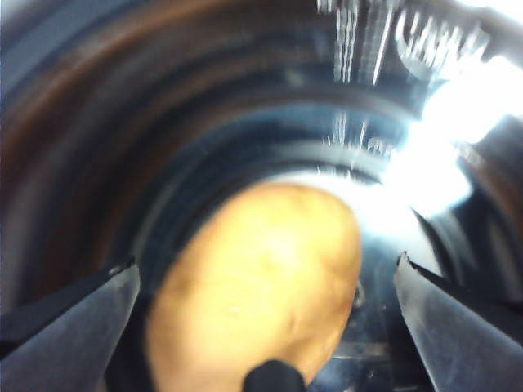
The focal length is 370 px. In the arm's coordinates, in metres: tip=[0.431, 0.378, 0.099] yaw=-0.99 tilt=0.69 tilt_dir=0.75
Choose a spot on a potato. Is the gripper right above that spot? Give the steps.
Potato: pixel (261, 278)
Going straight down, the gripper lands at: (267, 265)
Gap right in the picture ~ 0.002 m
Gap up in the picture ~ -0.007 m
Picture right, in the arm's axes = (cos(yaw), sin(yaw)) = (cos(-0.99), sin(-0.99)) = (0.549, -0.836)
Picture up, in the arm's axes = (-sin(yaw), cos(yaw)) = (0.836, 0.549)
Move = gap right * picture right + gap up * picture up = 0.002 * (0.549, -0.836) + (-0.007) * (0.836, 0.549) = (-0.005, -0.006) m
Goal = tip + move = (0.431, 0.378) + (-0.005, -0.006) = (0.426, 0.372) m
Length of the move = sqrt((-0.005)**2 + (-0.006)**2) = 0.008 m
Lined up (within 0.02 m)? 0.008 < 0.02, so yes
